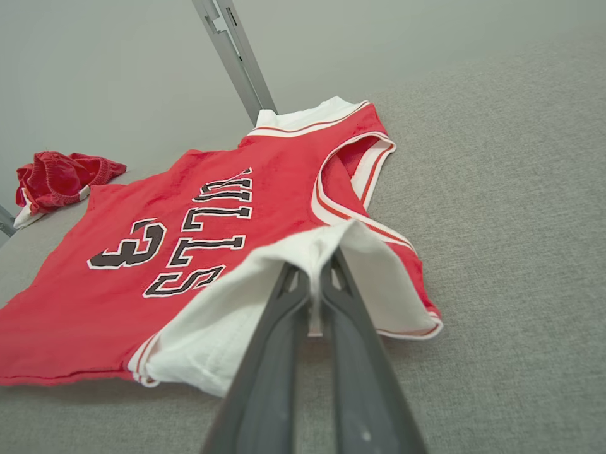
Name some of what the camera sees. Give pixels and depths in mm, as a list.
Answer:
- crumpled garment [60,180]: 471 mm

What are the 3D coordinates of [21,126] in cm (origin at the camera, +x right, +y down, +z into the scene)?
(-77.0, -27.5, 82.3)

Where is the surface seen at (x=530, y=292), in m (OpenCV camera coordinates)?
(0.124, 0.036, 0.167)

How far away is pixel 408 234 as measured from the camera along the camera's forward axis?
21.6 cm

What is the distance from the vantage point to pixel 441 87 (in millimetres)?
354

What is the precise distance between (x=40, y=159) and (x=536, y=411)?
619 mm

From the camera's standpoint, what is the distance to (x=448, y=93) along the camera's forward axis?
1.098 feet

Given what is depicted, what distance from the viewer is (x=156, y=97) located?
755mm

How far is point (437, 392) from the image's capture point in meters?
0.154

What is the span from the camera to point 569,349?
0.479 feet

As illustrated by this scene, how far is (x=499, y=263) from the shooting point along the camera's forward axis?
18.2 cm

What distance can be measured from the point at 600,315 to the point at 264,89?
0.731 m

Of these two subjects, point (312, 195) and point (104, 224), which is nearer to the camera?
point (312, 195)

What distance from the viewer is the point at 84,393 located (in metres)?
0.227

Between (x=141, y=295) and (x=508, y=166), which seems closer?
(x=508, y=166)

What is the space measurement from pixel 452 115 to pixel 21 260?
569 mm

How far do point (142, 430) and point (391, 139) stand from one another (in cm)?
30.3

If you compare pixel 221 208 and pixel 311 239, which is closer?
pixel 311 239
